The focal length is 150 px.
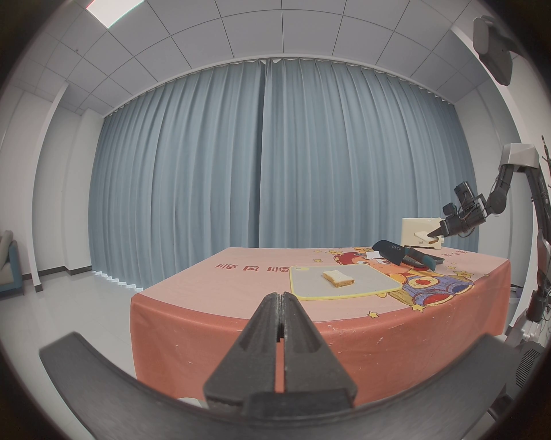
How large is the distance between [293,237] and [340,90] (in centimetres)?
164.0

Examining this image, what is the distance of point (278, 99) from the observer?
1.29 m

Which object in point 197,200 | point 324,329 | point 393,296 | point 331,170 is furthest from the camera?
point 197,200

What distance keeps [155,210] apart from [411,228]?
6.893 feet

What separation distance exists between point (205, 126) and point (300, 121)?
978 millimetres

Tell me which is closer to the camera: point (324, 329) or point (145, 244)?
point (324, 329)

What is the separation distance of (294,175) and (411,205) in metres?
1.24

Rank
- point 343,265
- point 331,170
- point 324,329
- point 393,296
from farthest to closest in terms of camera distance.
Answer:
1. point 331,170
2. point 343,265
3. point 393,296
4. point 324,329

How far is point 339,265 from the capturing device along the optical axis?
1.534 feet

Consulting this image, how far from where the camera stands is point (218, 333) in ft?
0.57

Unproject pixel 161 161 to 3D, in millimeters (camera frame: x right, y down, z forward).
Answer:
(-1246, -628, 1338)

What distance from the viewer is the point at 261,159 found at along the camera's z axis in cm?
123.3

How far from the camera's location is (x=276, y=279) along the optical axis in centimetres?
36.6

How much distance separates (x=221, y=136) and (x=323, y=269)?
1.47 metres

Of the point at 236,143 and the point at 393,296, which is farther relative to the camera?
the point at 236,143

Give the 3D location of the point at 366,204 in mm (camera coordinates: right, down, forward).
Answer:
(834, -132, 1231)

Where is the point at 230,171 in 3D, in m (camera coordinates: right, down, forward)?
(-0.390, -0.419, 1.259)

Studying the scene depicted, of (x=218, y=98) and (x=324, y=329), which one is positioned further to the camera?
(x=218, y=98)

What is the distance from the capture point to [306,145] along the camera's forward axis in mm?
1241

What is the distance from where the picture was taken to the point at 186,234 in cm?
131.4

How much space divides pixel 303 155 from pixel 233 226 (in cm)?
87.4

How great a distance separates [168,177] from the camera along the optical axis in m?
1.33

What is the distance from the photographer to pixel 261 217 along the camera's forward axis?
1225mm
